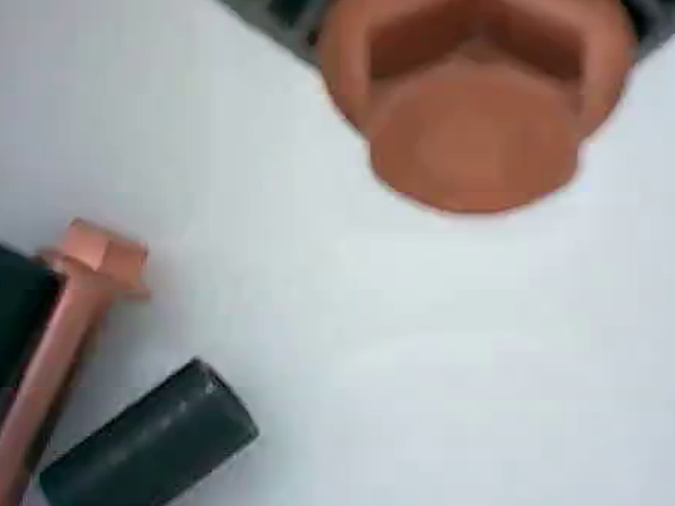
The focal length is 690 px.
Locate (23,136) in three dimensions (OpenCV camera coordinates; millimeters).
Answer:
(-118, -44, 253)

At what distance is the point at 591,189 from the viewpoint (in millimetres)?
266

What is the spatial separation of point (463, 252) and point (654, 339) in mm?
81

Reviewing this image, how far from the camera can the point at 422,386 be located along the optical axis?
271mm

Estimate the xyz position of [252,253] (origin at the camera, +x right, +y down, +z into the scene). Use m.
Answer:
(-0.033, 0.000, 0.262)

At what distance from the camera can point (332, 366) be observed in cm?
26.9

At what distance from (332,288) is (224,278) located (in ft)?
0.137

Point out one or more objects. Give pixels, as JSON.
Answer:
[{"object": "bolt", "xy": [473, 89]}]

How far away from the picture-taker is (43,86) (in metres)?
0.251

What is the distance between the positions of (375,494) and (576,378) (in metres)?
0.090

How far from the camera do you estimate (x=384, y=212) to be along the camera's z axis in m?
0.263

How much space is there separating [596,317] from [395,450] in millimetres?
93

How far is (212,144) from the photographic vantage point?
0.256 metres

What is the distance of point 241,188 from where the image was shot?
0.259 metres

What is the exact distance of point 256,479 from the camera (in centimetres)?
27.2
